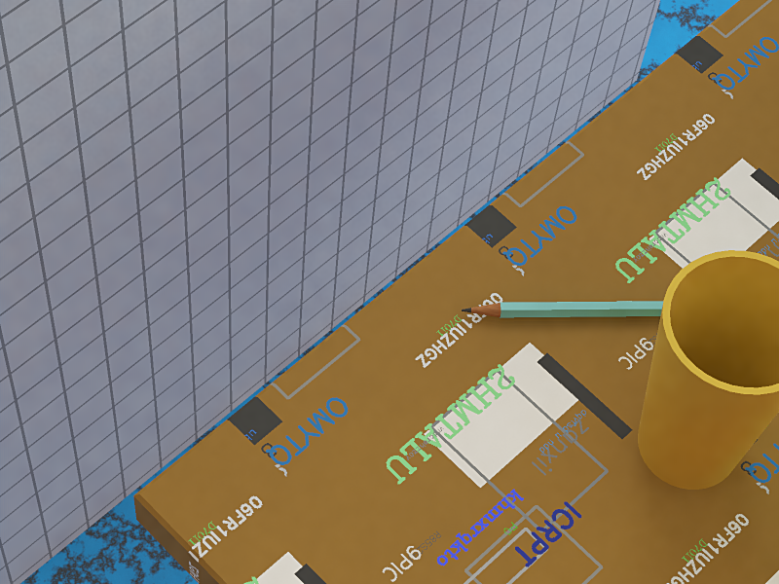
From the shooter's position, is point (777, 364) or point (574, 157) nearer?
point (777, 364)

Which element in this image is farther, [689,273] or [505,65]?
[505,65]

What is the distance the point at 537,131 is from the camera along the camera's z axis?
6.117 feet

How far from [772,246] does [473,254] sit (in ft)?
0.470

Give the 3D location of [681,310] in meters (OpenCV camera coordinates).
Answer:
(0.121, 0.008, 0.821)

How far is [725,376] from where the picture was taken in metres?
0.869

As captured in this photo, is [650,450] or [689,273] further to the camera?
[650,450]

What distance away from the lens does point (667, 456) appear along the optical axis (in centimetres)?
85.2

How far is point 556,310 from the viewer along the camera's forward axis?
2.973ft

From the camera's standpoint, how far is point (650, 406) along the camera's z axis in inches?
32.98

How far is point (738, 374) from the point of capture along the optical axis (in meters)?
0.863

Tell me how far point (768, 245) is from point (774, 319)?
0.124 metres

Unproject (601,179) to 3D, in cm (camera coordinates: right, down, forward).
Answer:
(10.2, -5.4, 95.2)

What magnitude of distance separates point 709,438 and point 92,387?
0.783m

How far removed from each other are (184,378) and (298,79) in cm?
33.4

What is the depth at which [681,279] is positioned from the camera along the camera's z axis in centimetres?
79.4

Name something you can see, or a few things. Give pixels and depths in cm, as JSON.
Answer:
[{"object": "cup", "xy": [725, 346], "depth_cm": 85.3}]

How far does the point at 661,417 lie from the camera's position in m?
0.829
